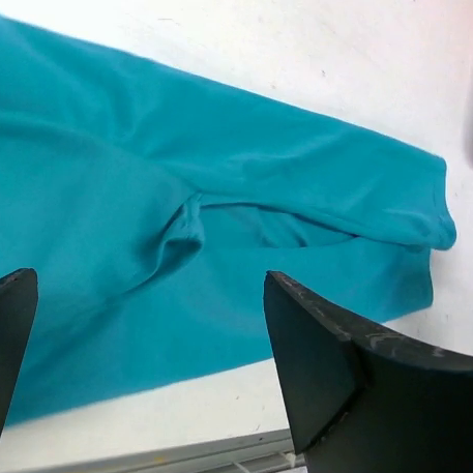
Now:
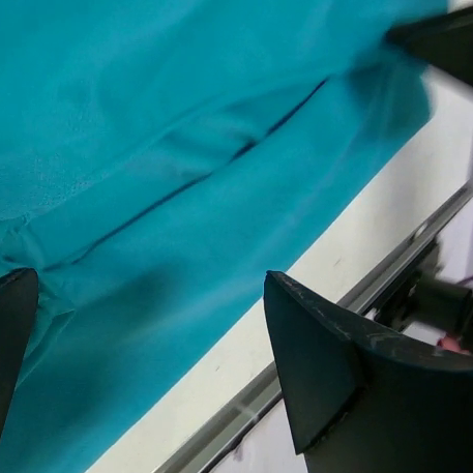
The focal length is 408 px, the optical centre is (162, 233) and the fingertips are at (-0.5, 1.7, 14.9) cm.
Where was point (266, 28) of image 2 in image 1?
[326, 185]
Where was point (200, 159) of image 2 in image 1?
[274, 235]
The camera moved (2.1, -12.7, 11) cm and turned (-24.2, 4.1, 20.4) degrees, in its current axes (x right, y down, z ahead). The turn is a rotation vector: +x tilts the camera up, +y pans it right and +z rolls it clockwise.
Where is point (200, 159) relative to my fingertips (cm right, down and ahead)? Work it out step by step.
In image 1: (274, 235)
Lens distortion: small
With the camera's turn undone = (274, 235) rotated by (24.2, -4.1, -20.4) degrees = (215, 18)
Disparity in y = 18 - 159 = -141 px
Pixels from centre = 18 - 233 = -215 px
Depth = (focal length * move down - pixels from centre * move ahead) / disparity = (408 * (-12.7) - (-215) * 11) / (-141) = (-5181.6 - (-2365)) / (-141) = -2816.6 / (-141) = 20.0 cm
Right of the camera = (x - centre x) * depth / focal length = (200 - 162) * 20.0 / 408 = 1.9 cm
Down from the camera = (y - centre y) * depth / focal length = (159 - 233) * 20.0 / 408 = -3.6 cm
Offset = (right, down, depth) - fingertips = (1.9, -3.6, 20.0) - (-0.5, 1.7, 14.9) = (2.4, -5.3, 5.1) cm
Between the fingers? no
